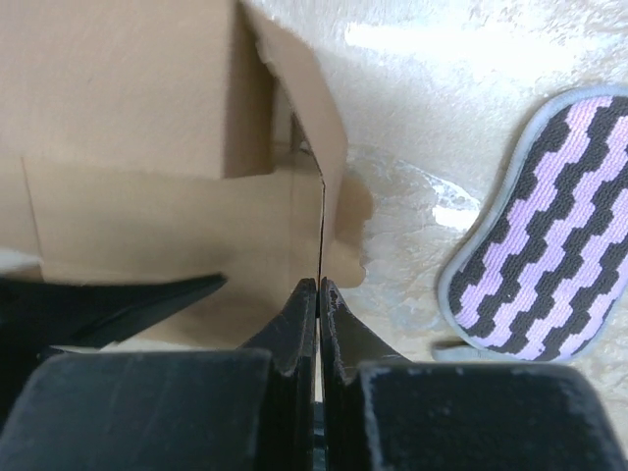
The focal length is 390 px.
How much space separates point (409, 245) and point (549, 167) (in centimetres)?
8.0

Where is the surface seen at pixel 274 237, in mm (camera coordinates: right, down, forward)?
(-28, -2, 231)

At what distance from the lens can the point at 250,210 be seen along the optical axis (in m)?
0.227

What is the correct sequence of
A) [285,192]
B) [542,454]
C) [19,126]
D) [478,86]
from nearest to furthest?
[542,454] < [19,126] < [478,86] < [285,192]

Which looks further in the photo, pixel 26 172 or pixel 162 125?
pixel 26 172

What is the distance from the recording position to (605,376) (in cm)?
23.3

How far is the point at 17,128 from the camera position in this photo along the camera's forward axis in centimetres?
12.1

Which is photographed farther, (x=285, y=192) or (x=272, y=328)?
(x=285, y=192)

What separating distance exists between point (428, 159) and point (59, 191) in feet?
0.739

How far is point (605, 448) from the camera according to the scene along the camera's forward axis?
1.14 inches

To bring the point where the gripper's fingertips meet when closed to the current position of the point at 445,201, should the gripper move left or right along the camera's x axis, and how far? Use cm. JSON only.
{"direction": "right", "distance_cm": 6.9}

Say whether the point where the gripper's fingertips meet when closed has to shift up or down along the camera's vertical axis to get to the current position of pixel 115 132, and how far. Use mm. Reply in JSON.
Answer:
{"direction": "up", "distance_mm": 50}

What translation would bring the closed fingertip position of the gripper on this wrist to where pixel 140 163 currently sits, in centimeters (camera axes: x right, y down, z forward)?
(-5.3, -4.2, -3.3)

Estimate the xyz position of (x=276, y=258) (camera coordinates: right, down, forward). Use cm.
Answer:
(-2.8, 1.0, 23.6)

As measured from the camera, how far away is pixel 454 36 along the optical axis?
0.593ft

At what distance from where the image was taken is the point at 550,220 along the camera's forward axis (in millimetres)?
187

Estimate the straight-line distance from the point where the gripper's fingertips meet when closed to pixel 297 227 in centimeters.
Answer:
8.2

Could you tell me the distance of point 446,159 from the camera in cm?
20.1

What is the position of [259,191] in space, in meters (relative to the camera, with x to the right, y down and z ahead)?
(-0.036, -0.029, 0.222)

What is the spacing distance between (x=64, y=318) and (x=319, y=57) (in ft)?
0.531

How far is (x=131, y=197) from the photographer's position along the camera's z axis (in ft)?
0.772

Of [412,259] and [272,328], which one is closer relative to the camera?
[272,328]

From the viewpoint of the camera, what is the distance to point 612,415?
0.242m

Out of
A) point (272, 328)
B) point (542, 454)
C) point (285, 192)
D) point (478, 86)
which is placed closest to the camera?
point (542, 454)

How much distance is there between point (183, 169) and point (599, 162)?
178 millimetres

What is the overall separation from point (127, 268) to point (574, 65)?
27.7 cm
